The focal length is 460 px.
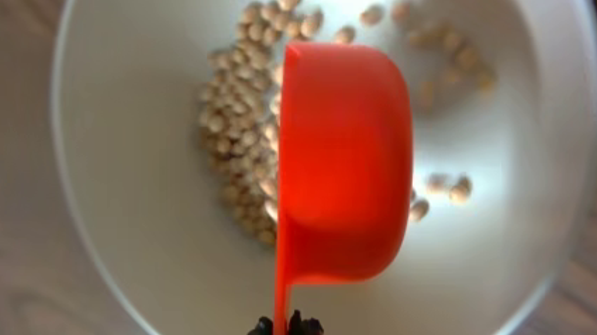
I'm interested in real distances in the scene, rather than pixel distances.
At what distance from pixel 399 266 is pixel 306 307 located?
39 mm

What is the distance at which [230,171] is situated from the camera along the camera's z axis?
202 mm

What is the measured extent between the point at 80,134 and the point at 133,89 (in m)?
0.03

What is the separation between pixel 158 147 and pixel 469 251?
0.13 m

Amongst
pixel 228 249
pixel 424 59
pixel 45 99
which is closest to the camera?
pixel 424 59

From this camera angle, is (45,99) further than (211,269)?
Yes

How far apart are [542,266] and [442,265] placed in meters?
0.05

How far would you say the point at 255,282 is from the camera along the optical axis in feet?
0.61

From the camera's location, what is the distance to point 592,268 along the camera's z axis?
19.2cm

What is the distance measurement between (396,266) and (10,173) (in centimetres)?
31.1

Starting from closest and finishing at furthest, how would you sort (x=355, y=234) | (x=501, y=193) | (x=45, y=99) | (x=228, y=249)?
(x=355, y=234) → (x=501, y=193) → (x=228, y=249) → (x=45, y=99)

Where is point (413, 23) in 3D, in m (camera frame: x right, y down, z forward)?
(0.040, -0.051, 0.168)

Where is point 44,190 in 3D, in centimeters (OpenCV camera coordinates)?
(-18.9, 1.7, 32.7)

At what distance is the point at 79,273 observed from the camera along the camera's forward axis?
323 mm

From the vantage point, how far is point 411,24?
16.8cm

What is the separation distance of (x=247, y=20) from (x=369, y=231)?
0.12 m

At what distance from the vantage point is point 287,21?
18.7 cm

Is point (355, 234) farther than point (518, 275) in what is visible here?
No

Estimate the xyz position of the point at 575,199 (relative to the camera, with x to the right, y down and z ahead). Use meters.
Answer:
(0.059, 0.007, 0.101)

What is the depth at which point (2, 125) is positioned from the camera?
13.30 inches

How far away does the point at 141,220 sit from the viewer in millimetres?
181

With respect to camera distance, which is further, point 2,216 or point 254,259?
point 2,216

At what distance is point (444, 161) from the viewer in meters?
0.17
